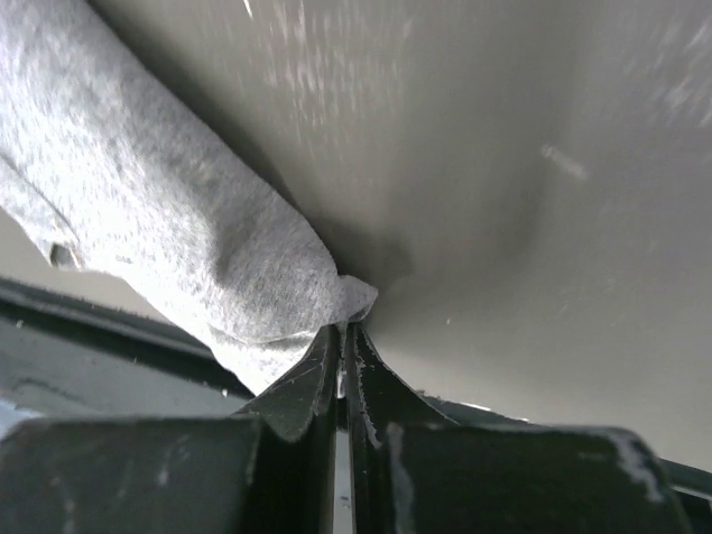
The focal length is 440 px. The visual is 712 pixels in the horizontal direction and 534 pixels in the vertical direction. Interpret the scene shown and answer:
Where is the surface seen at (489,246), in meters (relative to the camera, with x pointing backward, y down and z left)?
(-0.113, -0.005, -0.034)

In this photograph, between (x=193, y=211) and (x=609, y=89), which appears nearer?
(x=609, y=89)

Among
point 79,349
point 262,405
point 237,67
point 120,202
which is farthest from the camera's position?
point 79,349

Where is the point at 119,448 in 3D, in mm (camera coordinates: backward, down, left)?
(-32, 13, 17)

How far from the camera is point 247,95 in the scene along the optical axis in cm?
11.3

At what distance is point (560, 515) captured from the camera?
0.029m

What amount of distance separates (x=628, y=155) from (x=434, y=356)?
8.2 cm

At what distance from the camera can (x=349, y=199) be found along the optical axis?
0.394 ft

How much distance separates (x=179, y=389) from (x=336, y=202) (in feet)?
0.532

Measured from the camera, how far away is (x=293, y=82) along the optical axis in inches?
4.18

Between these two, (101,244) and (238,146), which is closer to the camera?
(238,146)

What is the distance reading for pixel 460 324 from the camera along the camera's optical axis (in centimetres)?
13.3

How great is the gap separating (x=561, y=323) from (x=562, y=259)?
21 mm

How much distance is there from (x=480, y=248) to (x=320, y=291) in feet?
0.161

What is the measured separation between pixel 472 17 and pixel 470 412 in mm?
124

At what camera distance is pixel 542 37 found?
0.082 meters

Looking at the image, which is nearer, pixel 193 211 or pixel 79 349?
pixel 193 211

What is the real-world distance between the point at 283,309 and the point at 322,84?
66mm

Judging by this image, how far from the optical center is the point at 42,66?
0.123 m

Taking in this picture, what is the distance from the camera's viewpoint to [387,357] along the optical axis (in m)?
0.154

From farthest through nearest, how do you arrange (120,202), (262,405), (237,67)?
(120,202), (237,67), (262,405)

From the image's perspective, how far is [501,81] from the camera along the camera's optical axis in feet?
0.292

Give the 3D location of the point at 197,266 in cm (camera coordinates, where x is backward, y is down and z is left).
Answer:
(-13.9, 0.0, 5.0)
